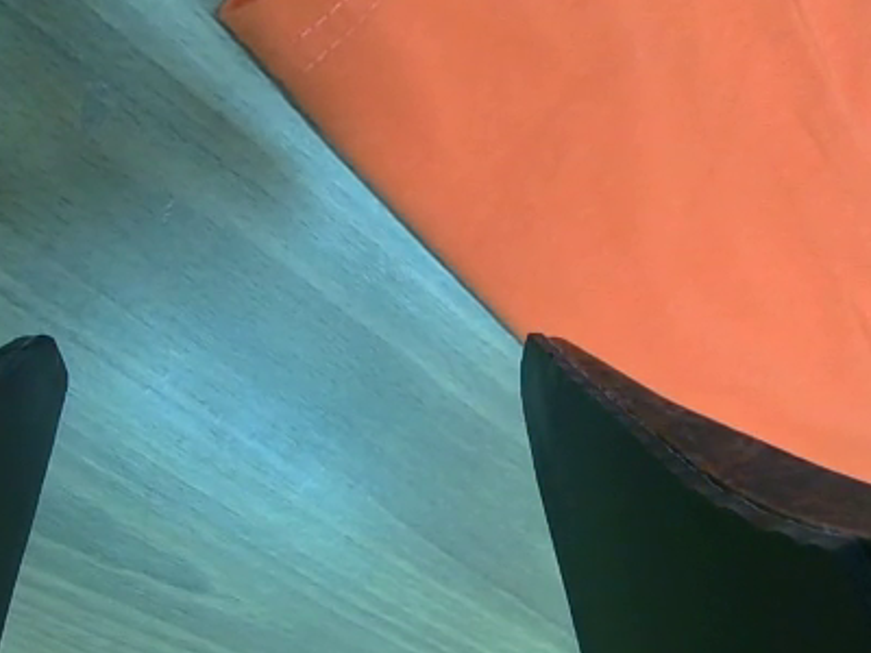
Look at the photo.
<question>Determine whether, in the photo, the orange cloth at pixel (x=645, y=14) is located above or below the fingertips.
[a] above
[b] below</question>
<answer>a</answer>
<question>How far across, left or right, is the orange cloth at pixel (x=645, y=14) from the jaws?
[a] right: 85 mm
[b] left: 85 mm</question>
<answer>a</answer>
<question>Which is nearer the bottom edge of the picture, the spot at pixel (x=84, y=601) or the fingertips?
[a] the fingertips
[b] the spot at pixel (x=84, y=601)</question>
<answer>b</answer>
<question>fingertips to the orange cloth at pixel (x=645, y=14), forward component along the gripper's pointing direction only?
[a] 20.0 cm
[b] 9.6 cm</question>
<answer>b</answer>
